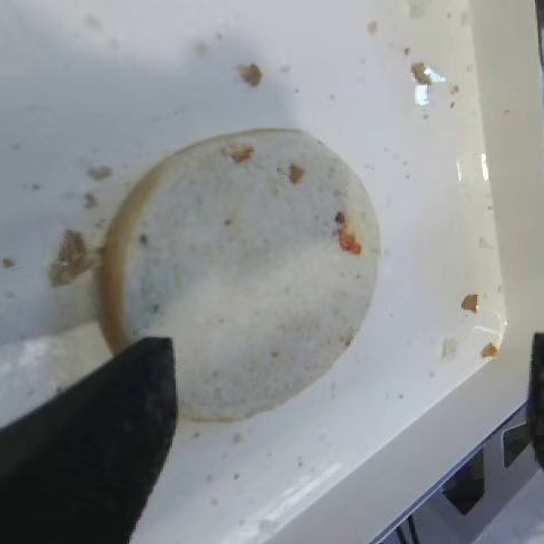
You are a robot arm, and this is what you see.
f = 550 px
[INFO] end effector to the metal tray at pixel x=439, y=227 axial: 0.114 m
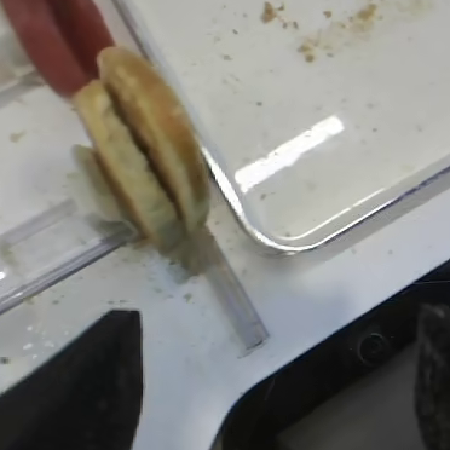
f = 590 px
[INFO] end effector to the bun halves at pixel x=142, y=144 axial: 0.139 m
